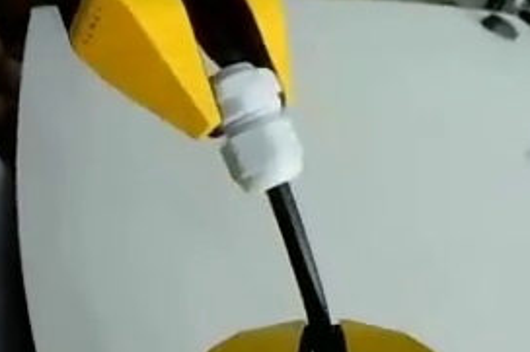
Quick check: width of the gland (millimeters)? Tell me briefly.
Just about 18 millimetres.
The gland — real length (millimeters)? Tell me briefly.
Best guess, 32 millimetres.
So how far away from us is the gland in this picture (millimeters)? Answer in a sentence.
It's 101 millimetres away.
